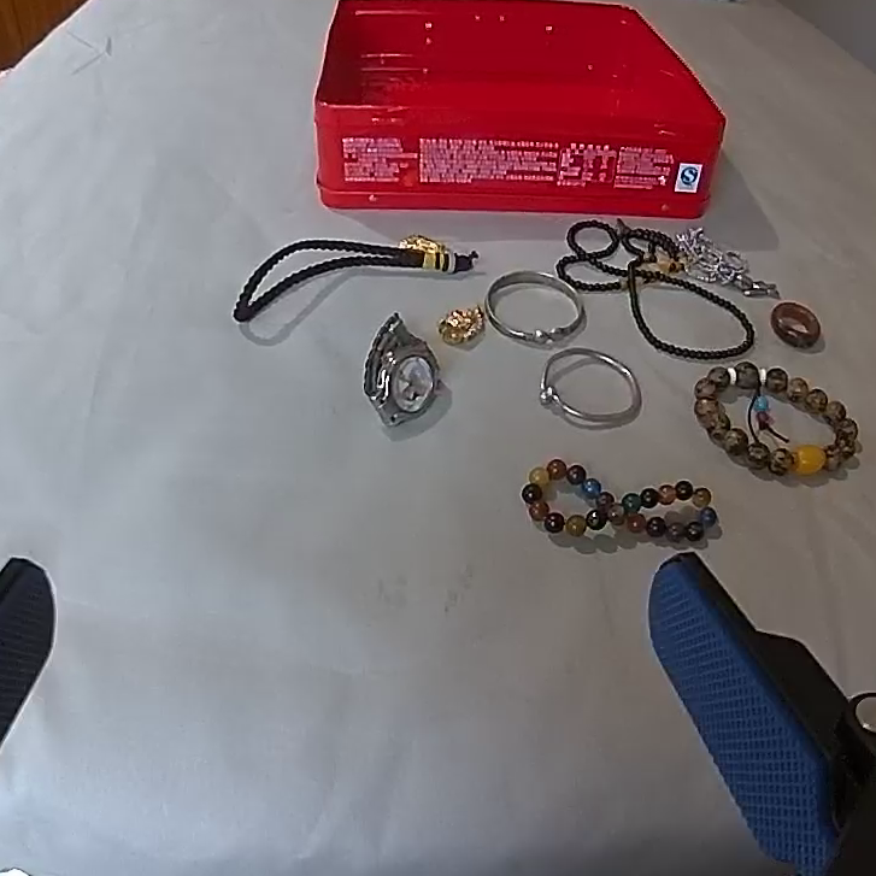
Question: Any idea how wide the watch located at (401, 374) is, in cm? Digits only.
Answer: 3.5

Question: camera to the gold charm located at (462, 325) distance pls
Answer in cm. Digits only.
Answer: 35.1

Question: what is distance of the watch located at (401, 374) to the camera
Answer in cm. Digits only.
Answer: 32.5

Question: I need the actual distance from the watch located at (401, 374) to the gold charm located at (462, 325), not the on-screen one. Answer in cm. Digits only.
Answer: 4.6

